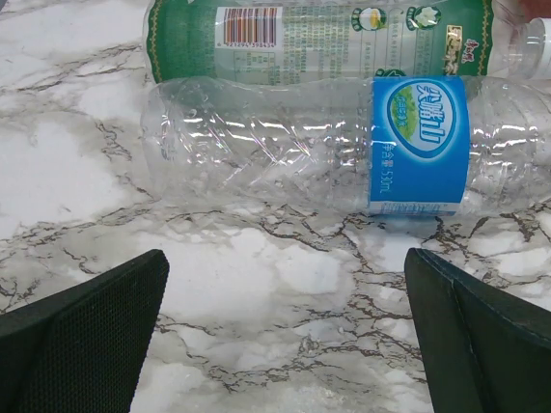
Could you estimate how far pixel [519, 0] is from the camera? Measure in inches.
Depth: 10.1 in.
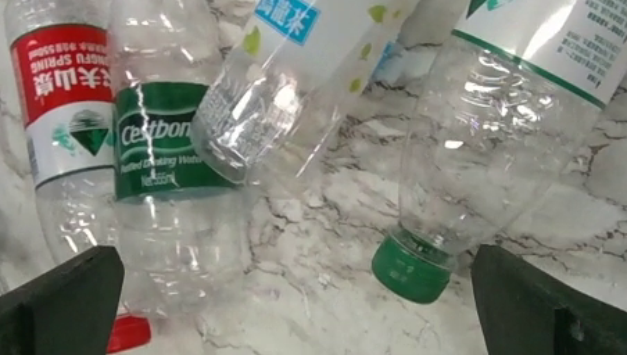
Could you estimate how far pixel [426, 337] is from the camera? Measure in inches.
Depth: 11.1 in.
